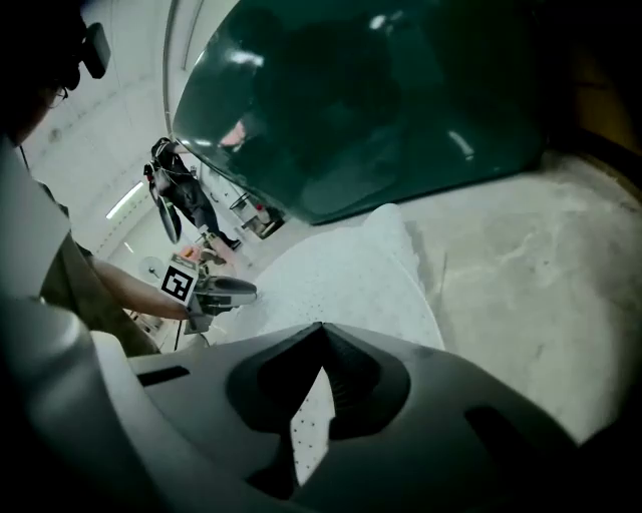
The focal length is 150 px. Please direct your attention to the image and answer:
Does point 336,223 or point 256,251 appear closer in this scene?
point 336,223

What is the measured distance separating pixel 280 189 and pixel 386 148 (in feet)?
1.004

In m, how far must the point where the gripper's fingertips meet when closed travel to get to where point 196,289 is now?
0.247

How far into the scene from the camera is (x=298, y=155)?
315 mm

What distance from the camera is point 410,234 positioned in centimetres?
23.8

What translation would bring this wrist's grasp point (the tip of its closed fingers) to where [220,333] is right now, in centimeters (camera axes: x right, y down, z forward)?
(-28.3, 18.2, 24.6)

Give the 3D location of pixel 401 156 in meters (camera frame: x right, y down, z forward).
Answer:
(0.150, -0.178, 0.242)

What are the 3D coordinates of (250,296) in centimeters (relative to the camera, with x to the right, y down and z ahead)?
(-14.6, 9.2, 28.3)

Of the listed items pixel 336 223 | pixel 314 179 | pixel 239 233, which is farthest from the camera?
pixel 239 233

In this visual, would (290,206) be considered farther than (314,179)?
Yes

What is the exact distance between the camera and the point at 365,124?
0.719ft

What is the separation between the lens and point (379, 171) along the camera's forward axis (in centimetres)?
28.3

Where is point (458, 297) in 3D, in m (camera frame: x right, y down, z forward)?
(0.146, 0.050, 0.127)

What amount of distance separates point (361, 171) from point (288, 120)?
0.188 metres

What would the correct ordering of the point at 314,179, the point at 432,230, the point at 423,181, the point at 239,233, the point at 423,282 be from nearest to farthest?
the point at 423,282, the point at 432,230, the point at 423,181, the point at 314,179, the point at 239,233

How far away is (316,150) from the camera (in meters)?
0.292

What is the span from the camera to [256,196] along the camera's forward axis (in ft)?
1.618

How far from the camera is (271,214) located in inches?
34.29

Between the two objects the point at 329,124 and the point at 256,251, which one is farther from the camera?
the point at 256,251

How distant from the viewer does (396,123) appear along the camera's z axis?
0.652 ft

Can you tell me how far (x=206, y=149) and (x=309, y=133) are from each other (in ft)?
1.240

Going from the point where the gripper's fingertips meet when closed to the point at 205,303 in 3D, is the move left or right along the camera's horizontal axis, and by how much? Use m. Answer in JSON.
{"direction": "left", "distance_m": 0.209}

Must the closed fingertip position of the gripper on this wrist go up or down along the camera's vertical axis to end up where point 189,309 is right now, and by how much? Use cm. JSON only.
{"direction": "down", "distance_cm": 5.2}

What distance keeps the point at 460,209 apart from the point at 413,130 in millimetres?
158

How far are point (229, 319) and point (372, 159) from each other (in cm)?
54.3

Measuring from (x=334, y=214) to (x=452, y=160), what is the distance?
0.314m

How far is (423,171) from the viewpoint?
0.811 feet
